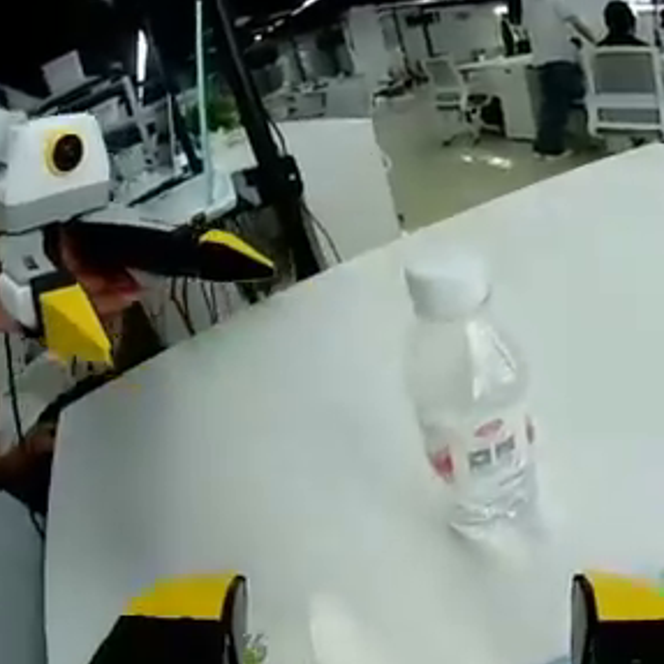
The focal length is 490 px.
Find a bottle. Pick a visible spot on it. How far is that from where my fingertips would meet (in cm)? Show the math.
Where the fingertips would meet: pixel (440, 556), depth ≈ 12.8 cm
Bottle: pixel (468, 369), depth ≈ 20.3 cm
Ahead = object depth − fingertip depth = 20.3 − 12.8 = 7.5 cm
Right of the fingertips ≈ 1.8 cm
Down from the fingertips ≈ -5.0 cm
Straight-line distance = √(ahead² + right² + down²) = √(7.5² + 1.8² + (-5.0)²) = 9.2 cm
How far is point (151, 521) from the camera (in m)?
0.35
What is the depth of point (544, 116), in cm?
326.0
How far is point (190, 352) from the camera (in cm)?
56.6
